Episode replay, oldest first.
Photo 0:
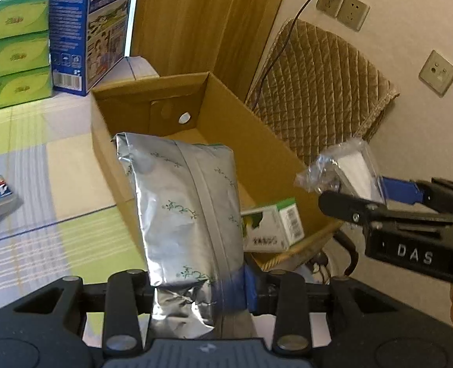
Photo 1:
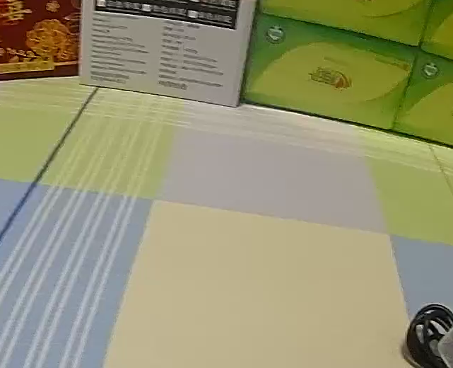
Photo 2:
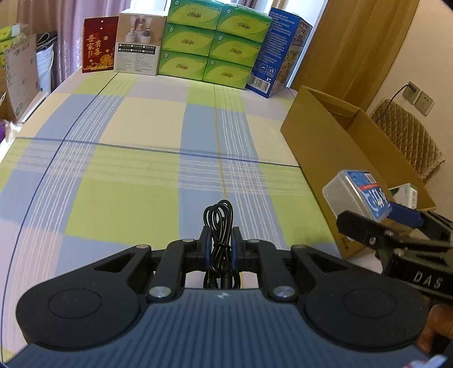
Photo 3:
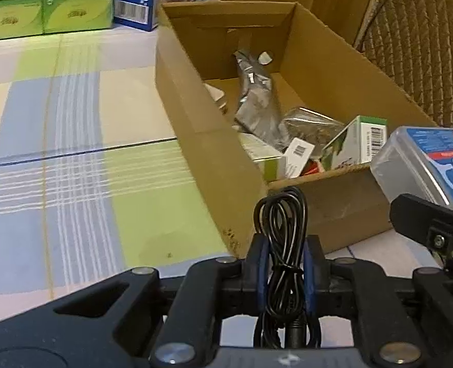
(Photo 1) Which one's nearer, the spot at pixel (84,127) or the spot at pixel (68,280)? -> spot at pixel (68,280)
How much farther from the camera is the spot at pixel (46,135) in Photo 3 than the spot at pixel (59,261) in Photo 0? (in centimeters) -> 12
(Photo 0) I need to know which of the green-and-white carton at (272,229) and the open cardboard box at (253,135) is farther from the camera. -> open cardboard box
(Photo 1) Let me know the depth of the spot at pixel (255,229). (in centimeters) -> 29
